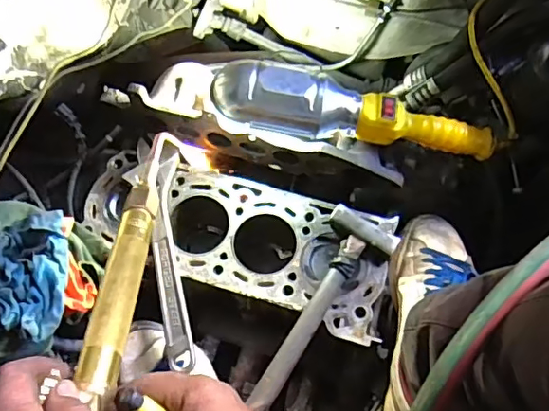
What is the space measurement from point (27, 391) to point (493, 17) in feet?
1.806

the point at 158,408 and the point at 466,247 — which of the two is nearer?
the point at 158,408

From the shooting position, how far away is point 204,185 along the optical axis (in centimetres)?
67.5

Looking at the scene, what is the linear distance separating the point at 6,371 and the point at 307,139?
1.258 feet

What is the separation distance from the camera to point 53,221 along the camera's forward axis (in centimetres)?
57.0

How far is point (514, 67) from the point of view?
0.616m

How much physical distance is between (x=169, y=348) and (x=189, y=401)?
0.265 m

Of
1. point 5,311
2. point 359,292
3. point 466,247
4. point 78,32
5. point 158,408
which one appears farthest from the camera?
point 78,32

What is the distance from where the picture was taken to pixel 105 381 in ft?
1.099

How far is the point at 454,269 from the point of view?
0.621 metres

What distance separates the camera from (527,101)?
61.3 centimetres

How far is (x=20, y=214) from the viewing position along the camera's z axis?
0.619 metres

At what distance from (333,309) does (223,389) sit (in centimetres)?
28.2

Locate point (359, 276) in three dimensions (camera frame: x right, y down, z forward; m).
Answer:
(0.099, 0.083, 0.629)

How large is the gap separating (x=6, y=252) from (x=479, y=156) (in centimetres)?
51.1

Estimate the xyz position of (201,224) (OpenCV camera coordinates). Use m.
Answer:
(-0.101, 0.027, 0.741)

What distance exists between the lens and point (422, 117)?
0.599 metres

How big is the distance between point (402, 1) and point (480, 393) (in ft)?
1.693

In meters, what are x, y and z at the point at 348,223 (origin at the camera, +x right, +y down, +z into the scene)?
(0.086, 0.021, 0.629)

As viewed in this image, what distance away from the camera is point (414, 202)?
2.291ft

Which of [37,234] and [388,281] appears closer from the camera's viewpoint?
[37,234]

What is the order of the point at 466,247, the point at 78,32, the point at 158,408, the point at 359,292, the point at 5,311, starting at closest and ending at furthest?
the point at 158,408 → the point at 5,311 → the point at 359,292 → the point at 466,247 → the point at 78,32

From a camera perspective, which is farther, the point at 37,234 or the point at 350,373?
the point at 350,373
